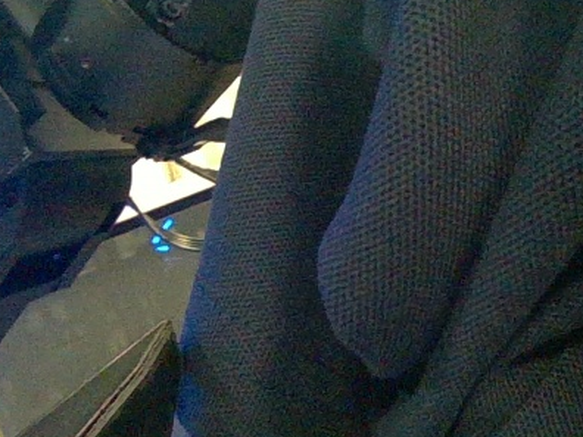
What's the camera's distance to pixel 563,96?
6.3 cm

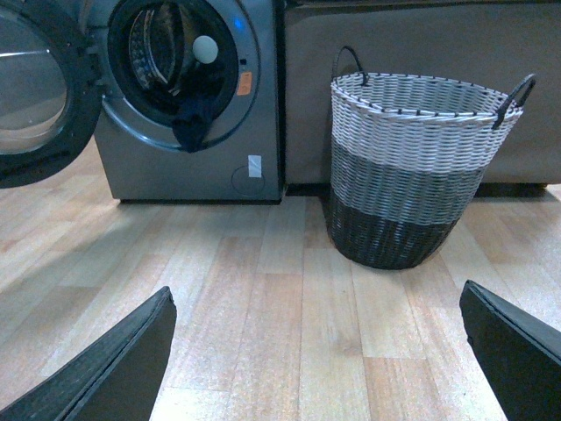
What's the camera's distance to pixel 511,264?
95.2 cm

